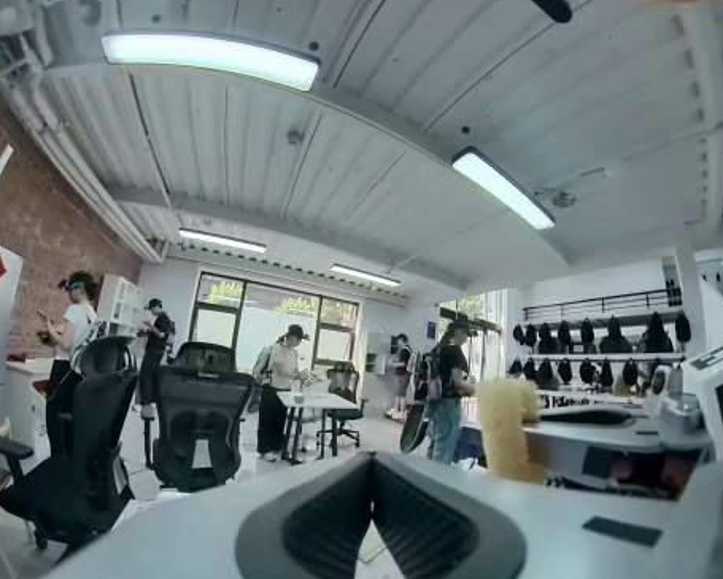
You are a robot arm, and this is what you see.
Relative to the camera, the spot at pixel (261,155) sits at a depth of 2.04 m.
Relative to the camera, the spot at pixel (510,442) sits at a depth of 0.10 m.
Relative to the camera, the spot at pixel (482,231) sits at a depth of 2.71 m.
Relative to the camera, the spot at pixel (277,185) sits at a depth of 2.45 m.
